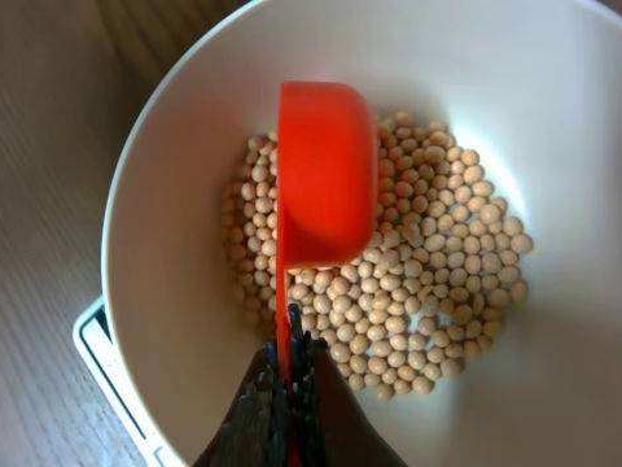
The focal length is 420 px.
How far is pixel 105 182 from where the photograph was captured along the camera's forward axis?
23.8 cm

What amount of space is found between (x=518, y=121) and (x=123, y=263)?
139 millimetres

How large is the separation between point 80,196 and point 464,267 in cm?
21.0

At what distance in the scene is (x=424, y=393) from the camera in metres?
0.163

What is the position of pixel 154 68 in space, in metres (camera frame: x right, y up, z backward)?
(-0.094, 0.099, -0.245)

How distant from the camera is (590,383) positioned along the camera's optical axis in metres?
0.129

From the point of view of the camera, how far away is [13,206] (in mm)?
243

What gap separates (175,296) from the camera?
144 mm

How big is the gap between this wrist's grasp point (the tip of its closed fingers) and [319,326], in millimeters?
76

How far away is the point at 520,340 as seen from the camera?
6.25 inches

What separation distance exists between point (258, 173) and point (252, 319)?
0.060m

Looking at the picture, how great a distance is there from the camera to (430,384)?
0.164m

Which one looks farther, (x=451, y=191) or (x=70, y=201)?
(x=70, y=201)

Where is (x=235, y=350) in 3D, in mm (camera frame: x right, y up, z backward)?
(-29, -45, -158)

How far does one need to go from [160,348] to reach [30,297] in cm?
15.5

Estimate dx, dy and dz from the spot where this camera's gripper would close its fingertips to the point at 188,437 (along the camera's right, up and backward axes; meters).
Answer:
(-0.028, -0.025, -0.025)

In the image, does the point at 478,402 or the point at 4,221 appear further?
the point at 4,221

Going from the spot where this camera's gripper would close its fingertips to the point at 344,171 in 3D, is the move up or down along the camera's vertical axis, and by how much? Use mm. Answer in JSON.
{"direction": "up", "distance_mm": 50}

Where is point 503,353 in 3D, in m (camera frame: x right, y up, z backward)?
(0.071, -0.044, -0.160)

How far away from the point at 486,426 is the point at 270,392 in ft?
0.332

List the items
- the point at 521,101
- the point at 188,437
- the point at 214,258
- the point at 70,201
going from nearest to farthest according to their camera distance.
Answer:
the point at 188,437
the point at 521,101
the point at 214,258
the point at 70,201

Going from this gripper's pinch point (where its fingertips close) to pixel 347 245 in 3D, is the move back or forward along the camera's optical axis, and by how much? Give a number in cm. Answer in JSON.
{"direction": "forward", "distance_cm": 2.0}

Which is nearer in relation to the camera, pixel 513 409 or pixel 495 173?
pixel 513 409

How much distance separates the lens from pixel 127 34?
25.0 cm

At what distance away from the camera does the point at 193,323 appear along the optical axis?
0.483 ft

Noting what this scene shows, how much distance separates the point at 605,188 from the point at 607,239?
16 mm

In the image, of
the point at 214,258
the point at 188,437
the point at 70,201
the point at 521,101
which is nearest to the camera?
the point at 188,437
